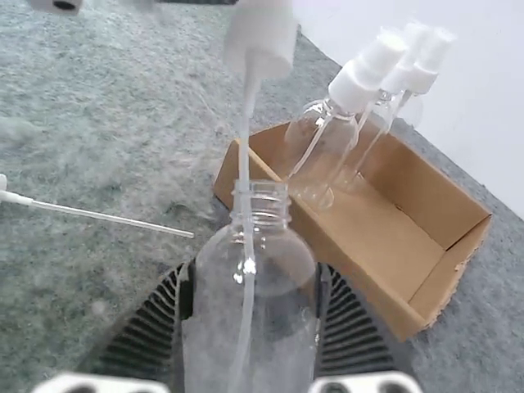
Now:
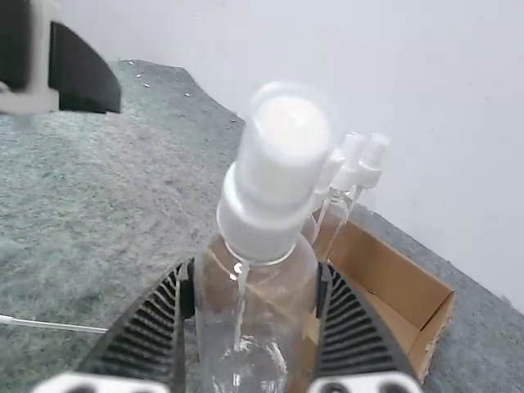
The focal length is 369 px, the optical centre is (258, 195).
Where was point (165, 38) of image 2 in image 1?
out of view
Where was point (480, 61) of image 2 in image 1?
out of view
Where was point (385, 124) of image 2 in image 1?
[442, 25]
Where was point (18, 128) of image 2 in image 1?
[30, 1]
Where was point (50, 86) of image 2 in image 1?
out of view
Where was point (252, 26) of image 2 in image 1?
out of view
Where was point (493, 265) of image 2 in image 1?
out of view
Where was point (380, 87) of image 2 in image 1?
out of view
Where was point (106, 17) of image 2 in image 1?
out of view
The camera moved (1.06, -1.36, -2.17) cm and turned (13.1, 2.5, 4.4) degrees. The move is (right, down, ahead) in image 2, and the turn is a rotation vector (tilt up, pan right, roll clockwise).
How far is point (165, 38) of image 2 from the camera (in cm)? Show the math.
Match in image 1: out of view, so can't triangulate
Estimated depth ~ 69.7 cm
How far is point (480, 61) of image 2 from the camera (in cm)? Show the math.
Match in image 1: out of view, so can't triangulate
Estimated depth ~ 39.8 cm
